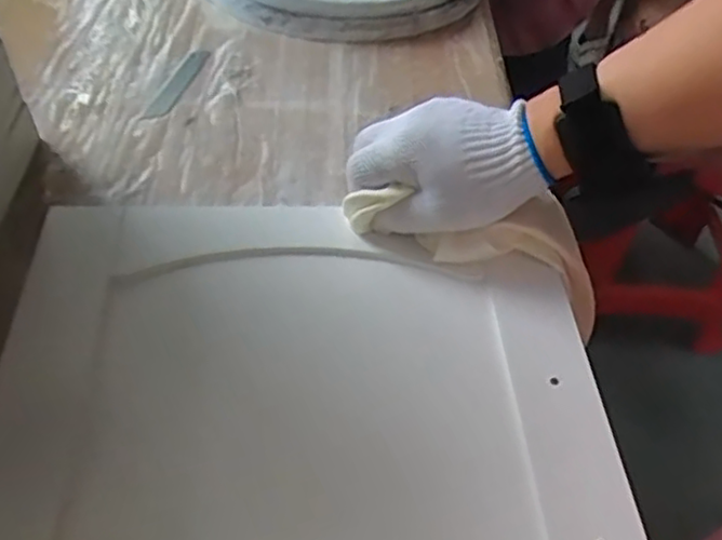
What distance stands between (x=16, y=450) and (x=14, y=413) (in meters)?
0.023

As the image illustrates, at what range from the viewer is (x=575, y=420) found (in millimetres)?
420

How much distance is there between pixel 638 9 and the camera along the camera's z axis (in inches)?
47.35

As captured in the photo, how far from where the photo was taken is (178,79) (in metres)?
0.624

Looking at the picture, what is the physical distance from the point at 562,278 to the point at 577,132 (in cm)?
10.7

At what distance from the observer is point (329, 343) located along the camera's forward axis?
0.481 m

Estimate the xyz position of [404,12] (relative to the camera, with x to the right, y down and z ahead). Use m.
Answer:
(0.040, -0.237, 0.678)

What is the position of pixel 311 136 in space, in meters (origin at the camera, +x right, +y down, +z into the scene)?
(-0.039, -0.105, 0.584)

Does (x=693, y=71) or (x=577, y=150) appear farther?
(x=577, y=150)

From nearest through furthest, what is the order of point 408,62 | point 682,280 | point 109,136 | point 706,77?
point 706,77 < point 109,136 < point 408,62 < point 682,280

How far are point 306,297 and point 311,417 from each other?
7.7cm

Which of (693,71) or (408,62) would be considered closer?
(693,71)

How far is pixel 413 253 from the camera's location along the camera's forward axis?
0.490 metres

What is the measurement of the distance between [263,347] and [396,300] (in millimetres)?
91

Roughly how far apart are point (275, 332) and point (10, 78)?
0.261 metres

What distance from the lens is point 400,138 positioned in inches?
17.79

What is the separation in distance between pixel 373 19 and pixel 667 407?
0.987 m

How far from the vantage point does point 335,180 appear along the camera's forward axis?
550mm

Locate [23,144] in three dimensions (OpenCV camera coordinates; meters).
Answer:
(-0.250, -0.093, 0.546)

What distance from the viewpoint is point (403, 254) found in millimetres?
496

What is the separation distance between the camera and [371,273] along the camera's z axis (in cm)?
48.7

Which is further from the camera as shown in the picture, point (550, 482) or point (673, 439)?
point (673, 439)

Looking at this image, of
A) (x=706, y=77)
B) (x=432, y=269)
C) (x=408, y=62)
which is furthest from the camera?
(x=408, y=62)
